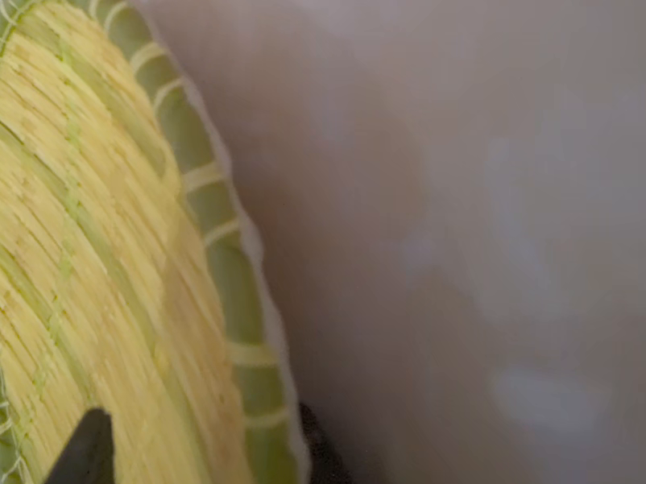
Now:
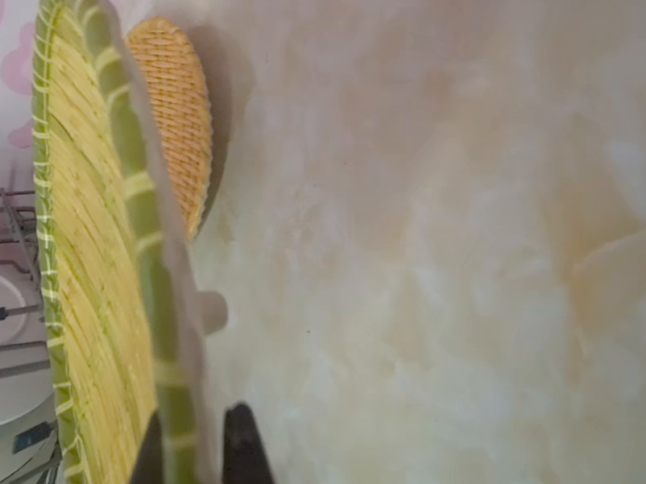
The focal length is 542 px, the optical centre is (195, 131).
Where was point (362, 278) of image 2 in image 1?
hidden
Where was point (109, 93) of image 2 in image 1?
moved
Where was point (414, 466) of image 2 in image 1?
out of view
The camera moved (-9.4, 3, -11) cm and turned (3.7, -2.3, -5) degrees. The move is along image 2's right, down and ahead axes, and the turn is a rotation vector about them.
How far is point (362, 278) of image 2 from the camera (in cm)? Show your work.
Same point in image 1: hidden, so can't triangulate
Depth by eye: about 25.2 cm
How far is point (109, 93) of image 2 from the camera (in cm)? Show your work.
Same point in image 1: it moved, so can't triangulate
Depth by eye: about 8.0 cm
